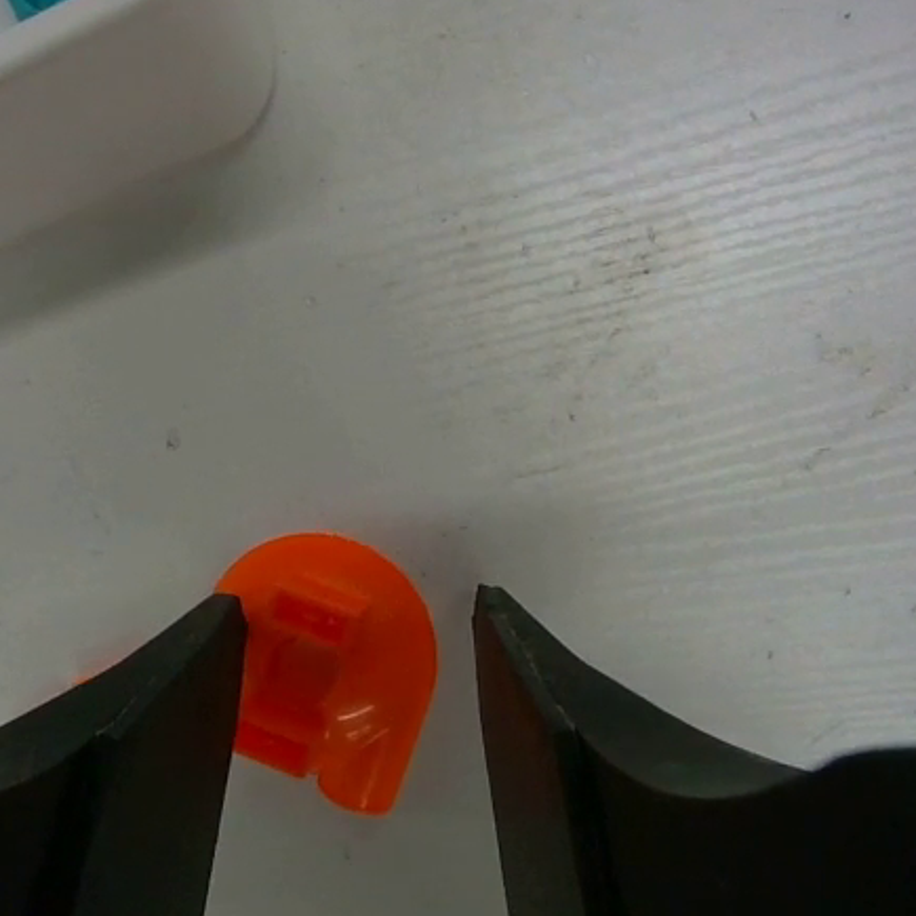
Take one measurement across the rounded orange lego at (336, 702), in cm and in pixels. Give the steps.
Real span ≈ 5.3 cm
Endpoints: (317, 534), (349, 810)
Span in the image = √((349 - 317)² + (810 - 534)²) = 278 px
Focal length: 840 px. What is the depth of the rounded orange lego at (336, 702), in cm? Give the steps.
Distance from the camera = focal length × real span / span in the image = 840 × 5.3 / 278 = 16.0 cm
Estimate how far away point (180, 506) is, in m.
0.165
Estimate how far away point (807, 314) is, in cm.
14.2
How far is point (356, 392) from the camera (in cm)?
15.7
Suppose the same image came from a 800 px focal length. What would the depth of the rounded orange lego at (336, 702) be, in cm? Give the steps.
Distance from the camera = focal length × real span / span in the image = 800 × 5.3 / 278 = 15.3 cm
